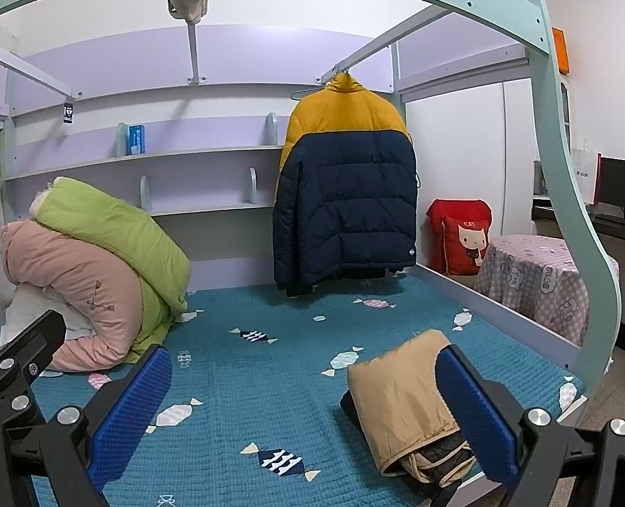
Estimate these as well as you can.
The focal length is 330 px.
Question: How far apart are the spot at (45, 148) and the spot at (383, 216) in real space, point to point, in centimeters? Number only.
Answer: 154.1

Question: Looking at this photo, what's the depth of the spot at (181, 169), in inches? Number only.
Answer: 51.7

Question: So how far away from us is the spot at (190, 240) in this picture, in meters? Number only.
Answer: 1.432

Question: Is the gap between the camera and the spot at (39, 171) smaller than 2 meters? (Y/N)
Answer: Y.

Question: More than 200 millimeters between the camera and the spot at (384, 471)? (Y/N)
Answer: Y.

